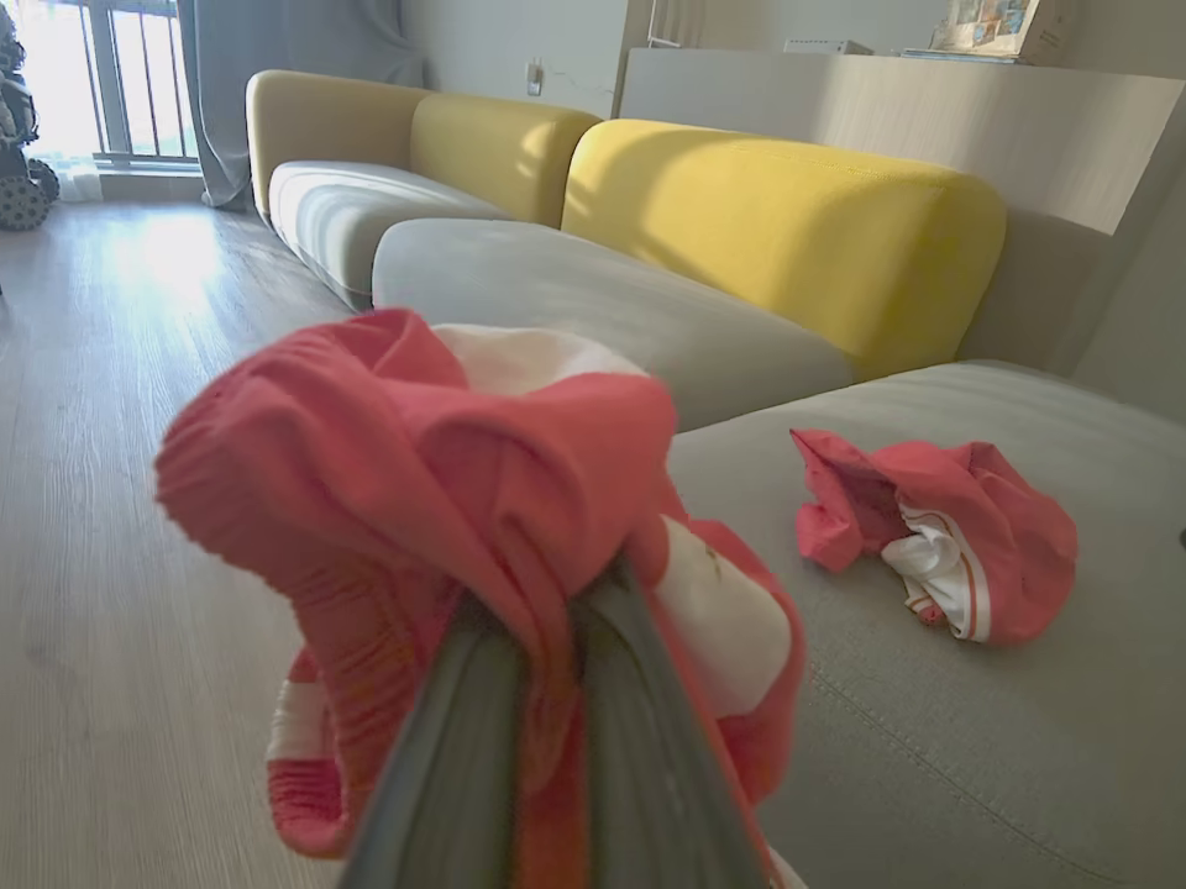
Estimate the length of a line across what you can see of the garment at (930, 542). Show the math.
Physical size ≈ 12.7 cm
Endpoints: (925, 621), (938, 448)
Apparent size = √((938 − 925)² + (621 − 448)²) = 173 px
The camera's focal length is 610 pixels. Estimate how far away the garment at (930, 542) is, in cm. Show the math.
Depth = focal length × physical size / apparent size = 610 × 12.7 / 173 = 44.8 cm
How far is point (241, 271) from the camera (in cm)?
213.9
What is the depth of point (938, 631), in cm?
43.1
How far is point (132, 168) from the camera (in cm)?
287.1
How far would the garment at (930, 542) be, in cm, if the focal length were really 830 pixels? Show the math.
Depth = focal length × physical size / apparent size = 830 × 12.7 / 173 = 60.9 cm
